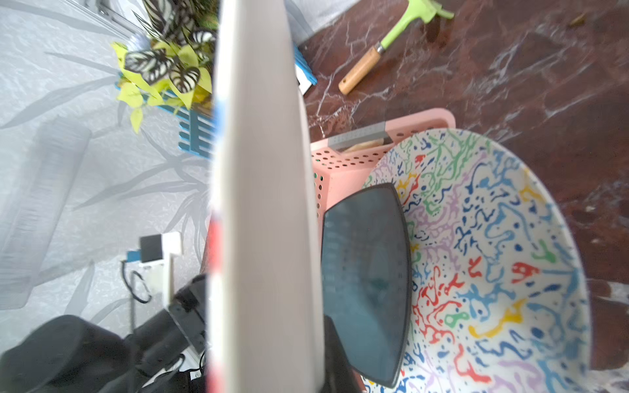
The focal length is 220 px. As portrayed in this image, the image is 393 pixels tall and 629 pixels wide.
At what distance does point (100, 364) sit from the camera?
212mm

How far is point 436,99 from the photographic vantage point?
293 mm

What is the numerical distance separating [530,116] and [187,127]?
0.611 meters

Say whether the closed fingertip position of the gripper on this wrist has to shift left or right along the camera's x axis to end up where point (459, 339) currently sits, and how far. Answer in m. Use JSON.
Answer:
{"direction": "right", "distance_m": 0.104}

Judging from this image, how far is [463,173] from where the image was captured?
6.60 inches

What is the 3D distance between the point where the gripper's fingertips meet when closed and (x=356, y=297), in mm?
181

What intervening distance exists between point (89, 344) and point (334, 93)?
1.523ft

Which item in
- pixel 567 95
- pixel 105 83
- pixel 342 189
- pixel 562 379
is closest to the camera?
pixel 562 379

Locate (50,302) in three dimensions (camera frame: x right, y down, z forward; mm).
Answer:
(-594, 226, 509)

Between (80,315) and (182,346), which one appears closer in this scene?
(182,346)

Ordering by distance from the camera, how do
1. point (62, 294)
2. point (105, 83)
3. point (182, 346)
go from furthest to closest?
point (105, 83) > point (62, 294) > point (182, 346)

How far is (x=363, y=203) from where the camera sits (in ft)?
0.899

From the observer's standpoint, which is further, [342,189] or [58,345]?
[342,189]

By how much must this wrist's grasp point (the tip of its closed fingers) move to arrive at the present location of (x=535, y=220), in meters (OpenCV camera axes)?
(0.122, -0.039, 0.023)

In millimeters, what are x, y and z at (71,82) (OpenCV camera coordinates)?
(-575, -265, 538)

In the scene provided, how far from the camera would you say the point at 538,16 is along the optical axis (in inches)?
9.28

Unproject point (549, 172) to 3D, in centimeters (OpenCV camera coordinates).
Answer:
(22.6, -2.2, 20.6)

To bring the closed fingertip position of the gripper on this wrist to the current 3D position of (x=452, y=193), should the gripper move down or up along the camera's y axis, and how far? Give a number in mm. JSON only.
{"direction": "up", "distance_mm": 54}

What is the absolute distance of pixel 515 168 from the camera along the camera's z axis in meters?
0.131

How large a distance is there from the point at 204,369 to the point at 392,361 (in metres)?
0.157

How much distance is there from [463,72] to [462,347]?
287 millimetres

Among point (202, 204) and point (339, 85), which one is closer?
point (339, 85)

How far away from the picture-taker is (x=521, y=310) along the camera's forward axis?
4.77 inches

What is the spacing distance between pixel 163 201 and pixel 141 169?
10.3 cm

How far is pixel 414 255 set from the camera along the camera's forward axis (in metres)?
0.200

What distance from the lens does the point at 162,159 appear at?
67.2cm

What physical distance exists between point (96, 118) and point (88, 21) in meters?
0.227
